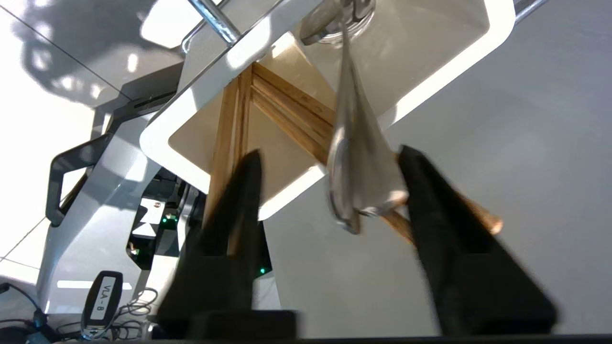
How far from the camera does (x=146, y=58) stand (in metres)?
0.656

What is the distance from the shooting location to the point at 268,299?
2.667 feet

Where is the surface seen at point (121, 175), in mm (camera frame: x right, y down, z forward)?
(-309, 4, 522)

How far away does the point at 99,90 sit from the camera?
2.199 ft

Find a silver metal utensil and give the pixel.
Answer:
[356, 177]

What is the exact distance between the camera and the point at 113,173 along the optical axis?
521 millimetres

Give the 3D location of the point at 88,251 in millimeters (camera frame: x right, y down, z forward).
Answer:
(-410, 147, 586)

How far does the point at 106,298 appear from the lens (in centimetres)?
31.6

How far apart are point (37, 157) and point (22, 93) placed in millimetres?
159

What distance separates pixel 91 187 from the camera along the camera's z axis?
1.742ft

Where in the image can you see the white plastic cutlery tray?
[200, 102]

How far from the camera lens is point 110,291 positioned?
0.321 metres

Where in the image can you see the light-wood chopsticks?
(287, 108)

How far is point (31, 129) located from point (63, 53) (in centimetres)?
20.2

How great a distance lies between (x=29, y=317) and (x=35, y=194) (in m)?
0.527

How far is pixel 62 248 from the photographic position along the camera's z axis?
22.64 inches

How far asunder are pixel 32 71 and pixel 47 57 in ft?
0.150
